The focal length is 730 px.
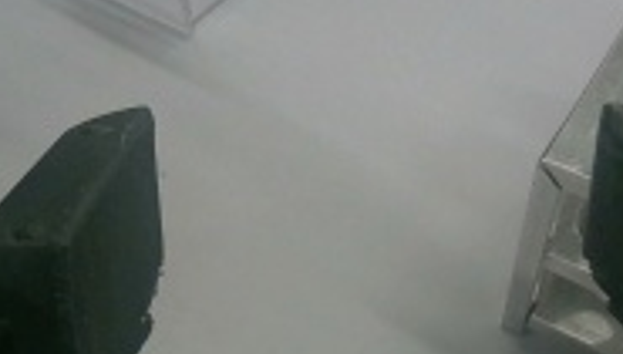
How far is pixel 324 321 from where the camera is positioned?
212mm

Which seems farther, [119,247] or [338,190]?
[338,190]

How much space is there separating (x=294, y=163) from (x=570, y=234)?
0.107 m

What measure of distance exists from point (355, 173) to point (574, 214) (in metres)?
0.094

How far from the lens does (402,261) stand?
0.222 m

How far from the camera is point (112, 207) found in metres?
0.084

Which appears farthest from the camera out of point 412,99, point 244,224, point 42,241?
point 412,99

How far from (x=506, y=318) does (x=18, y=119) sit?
0.189 metres

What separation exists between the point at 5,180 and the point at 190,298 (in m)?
0.087

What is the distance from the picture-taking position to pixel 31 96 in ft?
0.925

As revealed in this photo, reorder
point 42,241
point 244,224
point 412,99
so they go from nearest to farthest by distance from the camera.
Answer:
point 42,241, point 244,224, point 412,99

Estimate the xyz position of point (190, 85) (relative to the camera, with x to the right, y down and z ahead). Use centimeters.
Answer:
(-4.6, -3.5, 27.8)

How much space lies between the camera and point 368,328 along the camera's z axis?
20.9 centimetres

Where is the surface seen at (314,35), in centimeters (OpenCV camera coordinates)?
(0.1, -5.6, 29.1)

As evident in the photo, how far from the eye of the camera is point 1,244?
0.072 m

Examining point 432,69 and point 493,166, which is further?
point 432,69

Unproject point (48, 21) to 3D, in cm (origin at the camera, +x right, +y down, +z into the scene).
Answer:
(-11.2, -6.6, 31.1)

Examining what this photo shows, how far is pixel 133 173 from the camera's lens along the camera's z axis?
91mm

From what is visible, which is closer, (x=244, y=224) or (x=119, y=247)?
(x=119, y=247)

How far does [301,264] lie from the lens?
0.224 m

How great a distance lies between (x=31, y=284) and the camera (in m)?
0.072

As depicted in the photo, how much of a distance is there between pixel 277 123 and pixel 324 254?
0.194 feet

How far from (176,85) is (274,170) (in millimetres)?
59
